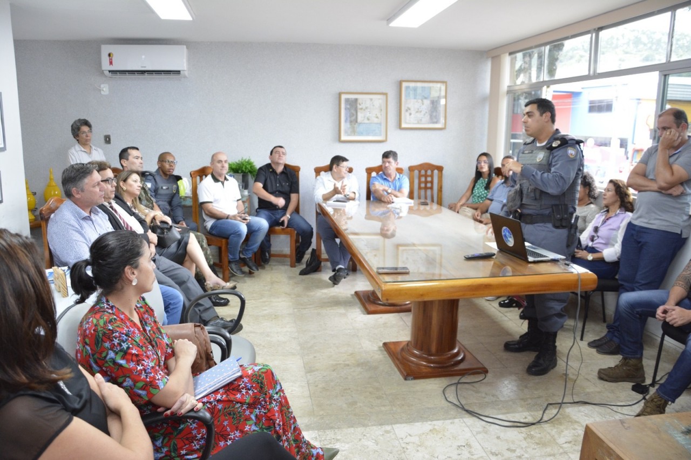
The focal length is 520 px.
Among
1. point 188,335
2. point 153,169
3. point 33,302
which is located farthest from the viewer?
point 153,169

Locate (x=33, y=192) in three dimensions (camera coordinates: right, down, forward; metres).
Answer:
(-3.49, -0.42, 5.77)

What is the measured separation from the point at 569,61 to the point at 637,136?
4.02 feet

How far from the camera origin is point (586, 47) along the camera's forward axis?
479cm

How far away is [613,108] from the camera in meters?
4.50

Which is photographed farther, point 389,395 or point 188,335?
point 389,395

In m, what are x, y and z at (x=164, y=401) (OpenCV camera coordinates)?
(-0.54, 0.51, 1.54)

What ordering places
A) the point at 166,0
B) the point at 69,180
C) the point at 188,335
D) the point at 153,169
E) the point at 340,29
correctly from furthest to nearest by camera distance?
the point at 153,169, the point at 340,29, the point at 166,0, the point at 69,180, the point at 188,335

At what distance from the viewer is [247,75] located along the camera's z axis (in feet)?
19.3

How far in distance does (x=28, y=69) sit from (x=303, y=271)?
373cm

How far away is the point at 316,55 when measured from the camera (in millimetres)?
5965

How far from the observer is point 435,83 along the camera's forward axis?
625cm

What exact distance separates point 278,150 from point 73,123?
211 cm

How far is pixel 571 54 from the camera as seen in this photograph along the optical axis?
5.00m

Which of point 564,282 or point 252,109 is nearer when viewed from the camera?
point 564,282

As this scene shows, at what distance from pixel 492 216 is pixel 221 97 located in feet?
13.4

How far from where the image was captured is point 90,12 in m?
4.27

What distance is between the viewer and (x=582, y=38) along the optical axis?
4.83 meters

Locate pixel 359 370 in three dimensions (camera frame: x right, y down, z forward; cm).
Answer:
(8, 82, 302)

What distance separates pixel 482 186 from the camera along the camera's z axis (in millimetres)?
5797

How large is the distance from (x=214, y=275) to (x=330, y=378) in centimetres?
160

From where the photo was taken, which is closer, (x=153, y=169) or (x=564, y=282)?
(x=564, y=282)

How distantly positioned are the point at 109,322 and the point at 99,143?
193 inches
